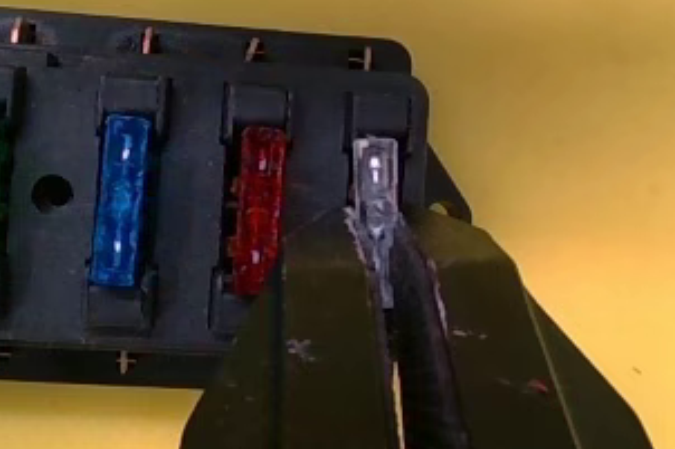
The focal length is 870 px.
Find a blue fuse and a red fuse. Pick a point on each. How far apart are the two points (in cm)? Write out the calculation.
Blue fuse: at (119, 228), depth ~ 10.3 cm
Red fuse: at (262, 144), depth ~ 10.6 cm
Gap across the image ~ 2.0 cm
Depth gap = 10.6 - 10.3 = 0.3 cm
Total distance = sqrt(gap across the image**2 + depth gap**2) = sqrt(2.0**2 + 0.3**2) = 2.0 cm
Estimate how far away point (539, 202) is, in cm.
13.7
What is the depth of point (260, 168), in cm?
10.6
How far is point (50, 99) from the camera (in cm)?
10.7
